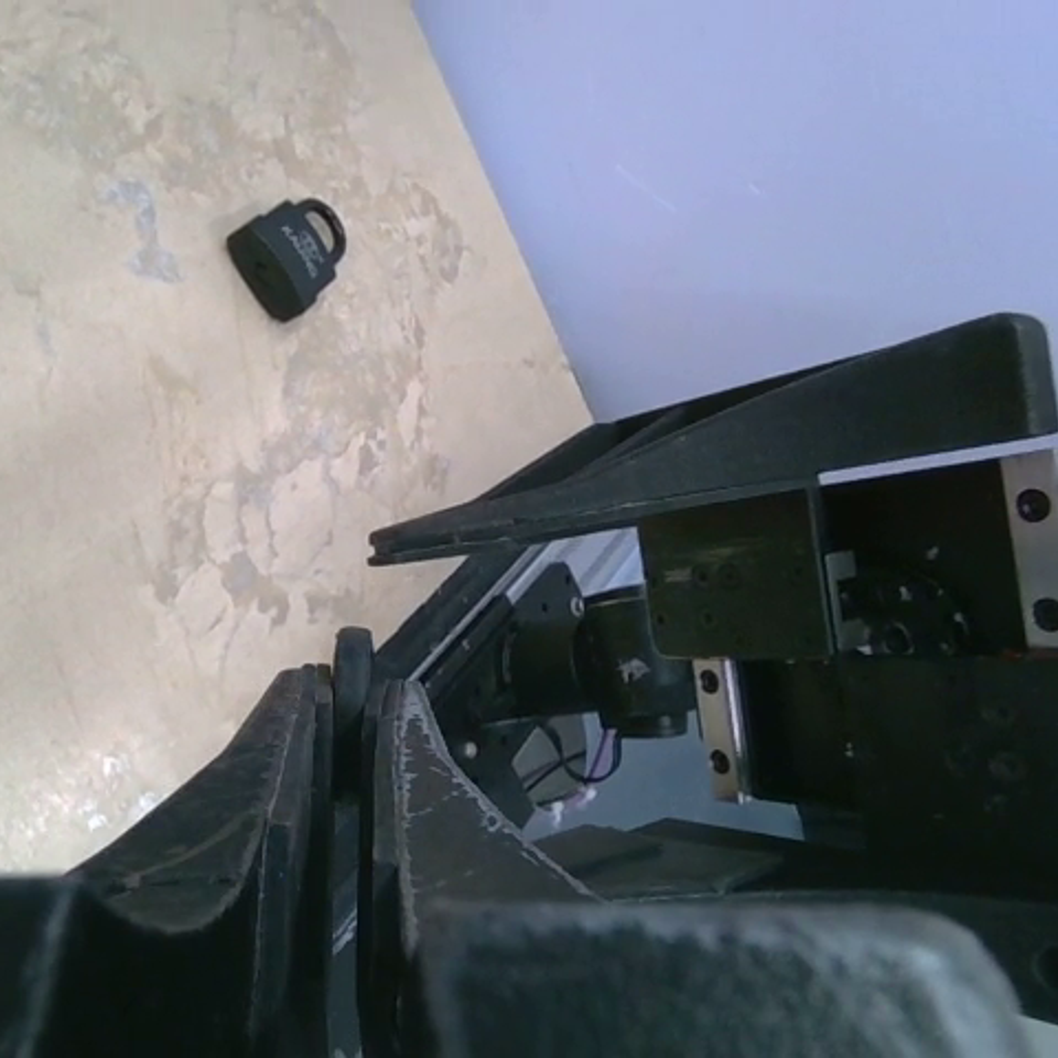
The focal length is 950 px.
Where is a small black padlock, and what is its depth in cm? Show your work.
Location: (289, 254)
Opposite edges: (267, 214), (319, 293)
Size in pixels = sqrt((319 - 267)**2 + (293 - 214)**2) = 95 px
Actual size ~ 5.1 cm
Depth = focal length * actual size / size in pixels = 950 * 5.1 / 95 = 51.0 cm
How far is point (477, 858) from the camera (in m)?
0.077
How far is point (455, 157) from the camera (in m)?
0.724
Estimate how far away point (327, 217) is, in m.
0.582
